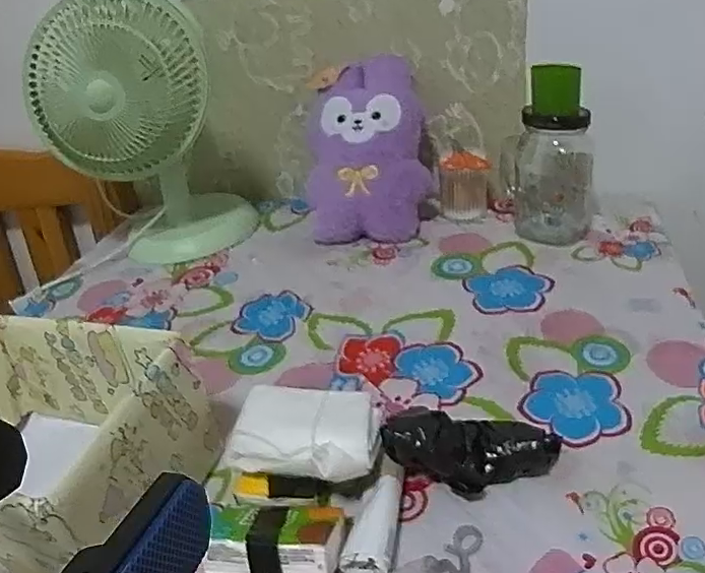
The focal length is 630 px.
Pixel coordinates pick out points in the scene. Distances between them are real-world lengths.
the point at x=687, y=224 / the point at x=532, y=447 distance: 53 centimetres
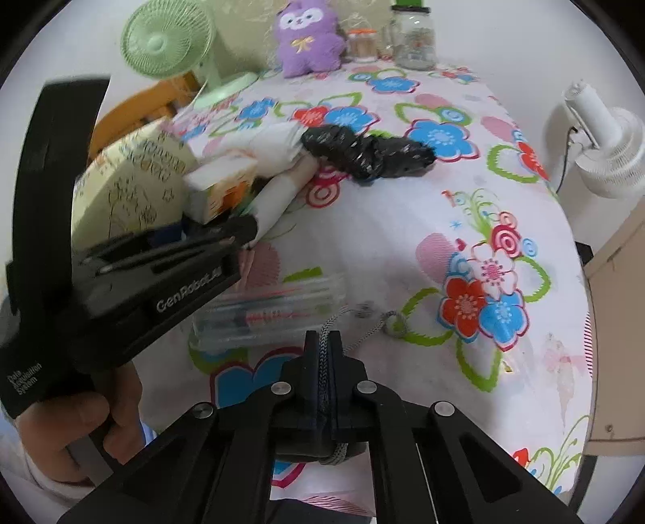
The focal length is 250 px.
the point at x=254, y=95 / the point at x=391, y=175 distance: 37 centimetres
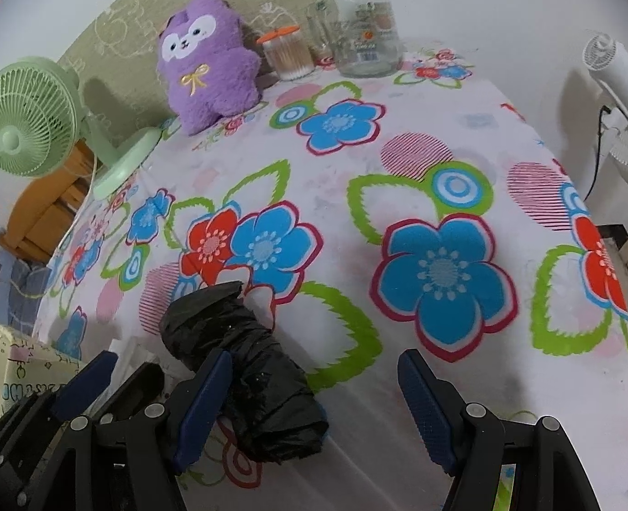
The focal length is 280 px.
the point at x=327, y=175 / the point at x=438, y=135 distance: 10 centimetres
